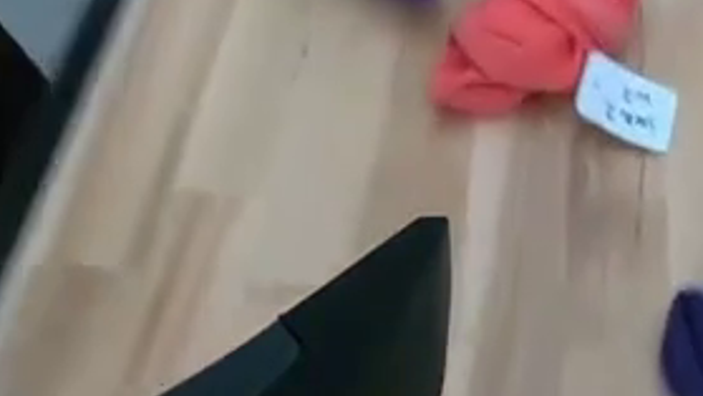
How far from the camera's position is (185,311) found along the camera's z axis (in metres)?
0.36

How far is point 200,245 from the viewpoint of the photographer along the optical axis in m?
0.37

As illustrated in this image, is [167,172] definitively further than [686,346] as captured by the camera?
Yes

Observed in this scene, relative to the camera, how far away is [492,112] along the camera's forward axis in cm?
37.7

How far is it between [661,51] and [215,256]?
0.23 metres

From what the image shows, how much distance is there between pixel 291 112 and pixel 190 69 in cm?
5.8

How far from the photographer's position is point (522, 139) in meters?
0.37

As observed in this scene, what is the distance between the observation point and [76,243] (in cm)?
38.1

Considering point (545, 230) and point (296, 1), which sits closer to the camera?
point (545, 230)

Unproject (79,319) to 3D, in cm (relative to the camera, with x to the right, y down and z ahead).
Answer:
(-10.6, 4.7, 36.5)

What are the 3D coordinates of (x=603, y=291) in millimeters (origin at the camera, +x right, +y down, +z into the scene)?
(105, 40, 332)

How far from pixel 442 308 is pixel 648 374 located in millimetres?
248

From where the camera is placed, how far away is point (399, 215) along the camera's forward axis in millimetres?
364

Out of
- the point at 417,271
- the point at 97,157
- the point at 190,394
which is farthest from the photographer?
the point at 97,157

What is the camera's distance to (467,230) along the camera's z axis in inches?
13.98

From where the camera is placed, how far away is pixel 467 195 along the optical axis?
0.36m

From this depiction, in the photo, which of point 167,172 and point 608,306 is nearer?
point 608,306

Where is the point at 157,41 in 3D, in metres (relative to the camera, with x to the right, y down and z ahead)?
(-0.094, -0.079, 0.430)

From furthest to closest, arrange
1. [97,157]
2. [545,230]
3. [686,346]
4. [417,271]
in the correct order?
[97,157] > [545,230] > [686,346] > [417,271]

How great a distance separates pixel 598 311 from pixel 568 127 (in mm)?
90

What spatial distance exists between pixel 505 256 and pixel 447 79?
8.8 cm

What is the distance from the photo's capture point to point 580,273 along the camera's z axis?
33.7 cm
